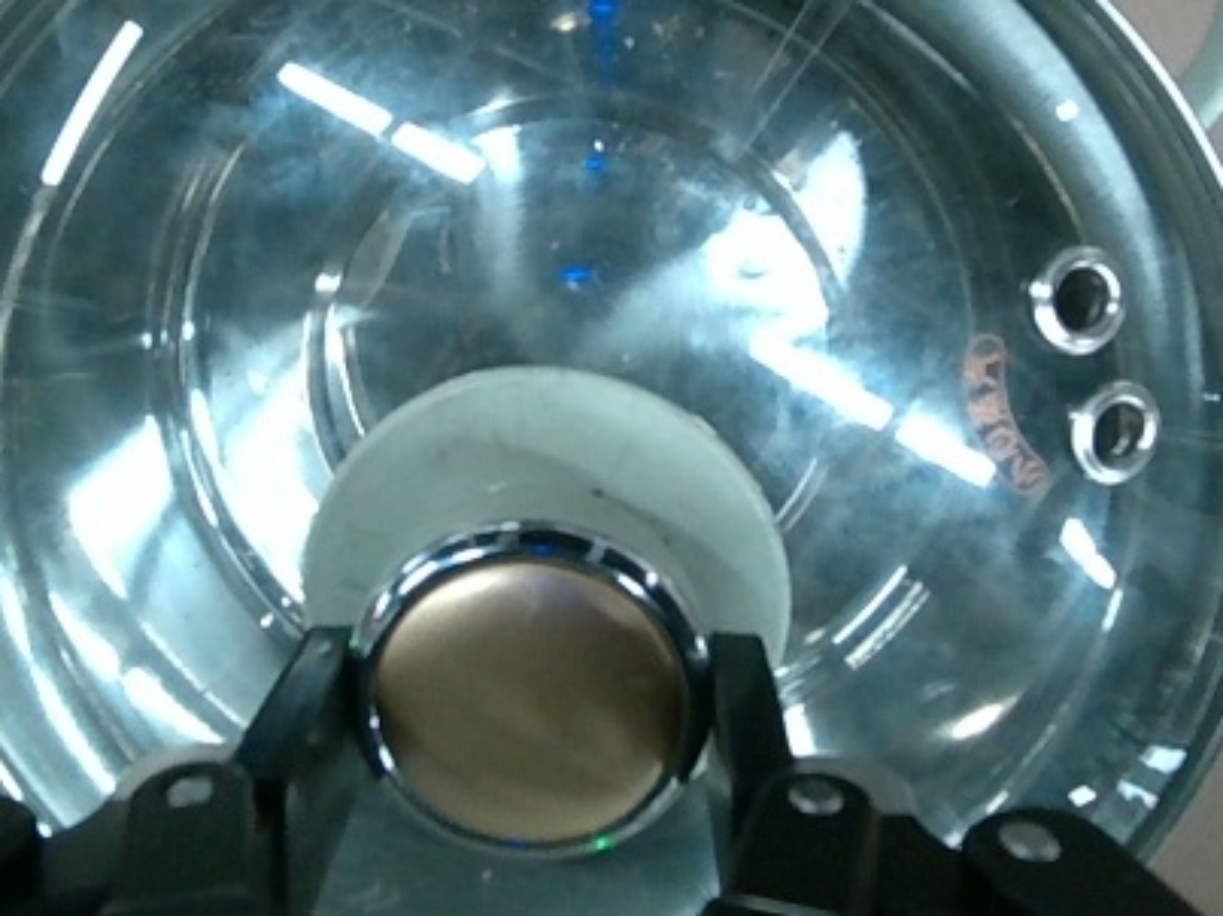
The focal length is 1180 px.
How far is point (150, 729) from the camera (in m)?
0.229
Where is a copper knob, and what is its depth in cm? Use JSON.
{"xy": [532, 680], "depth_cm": 15.0}
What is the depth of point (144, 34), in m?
0.196
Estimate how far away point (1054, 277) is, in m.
0.208
